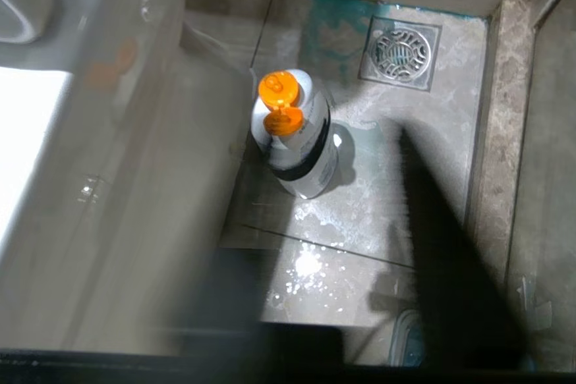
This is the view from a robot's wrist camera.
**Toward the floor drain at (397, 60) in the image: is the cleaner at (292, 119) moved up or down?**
up

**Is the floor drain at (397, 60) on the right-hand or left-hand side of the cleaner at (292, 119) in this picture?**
right

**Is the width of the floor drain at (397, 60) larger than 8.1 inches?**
no

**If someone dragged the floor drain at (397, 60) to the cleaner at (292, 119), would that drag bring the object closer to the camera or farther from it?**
closer

